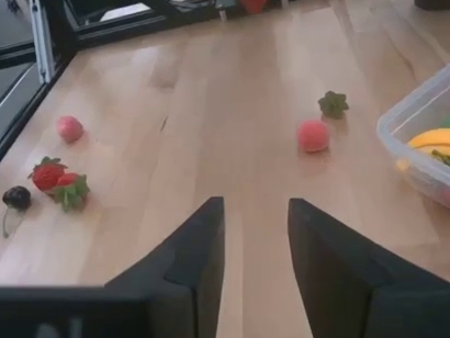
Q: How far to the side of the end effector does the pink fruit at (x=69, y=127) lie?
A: 211 mm to the left.
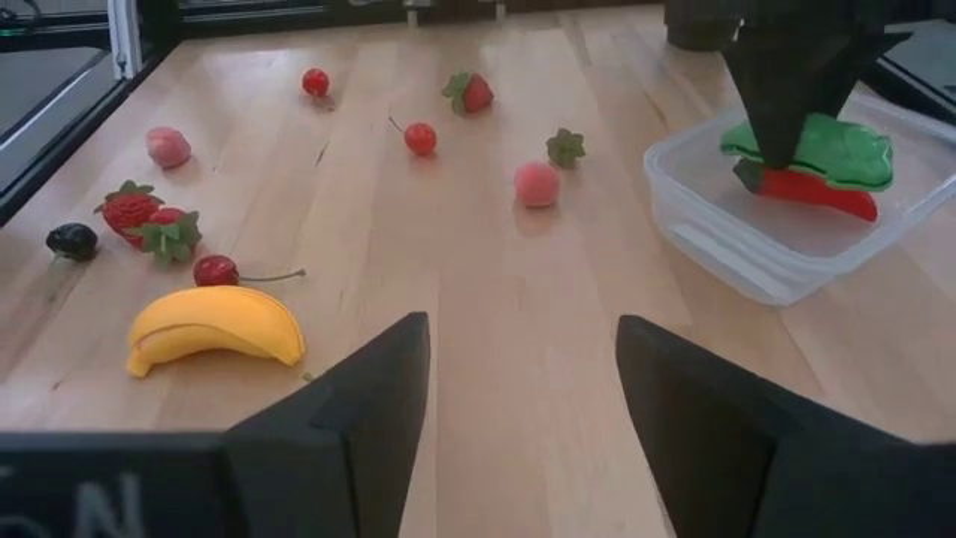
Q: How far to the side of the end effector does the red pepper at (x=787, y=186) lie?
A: 192 mm to the right.
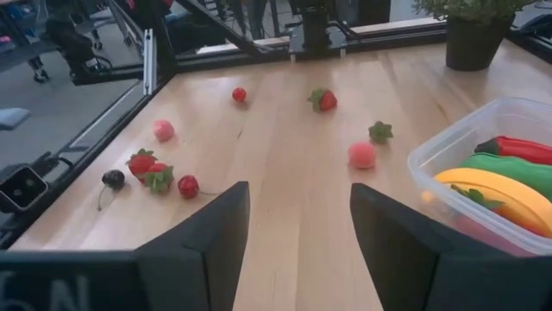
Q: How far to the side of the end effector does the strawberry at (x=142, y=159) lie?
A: 183 mm to the left.
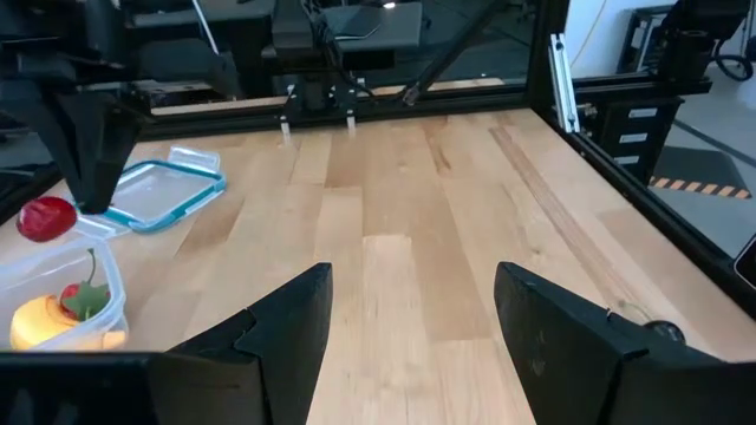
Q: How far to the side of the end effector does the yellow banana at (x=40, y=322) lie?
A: 254 mm to the left.
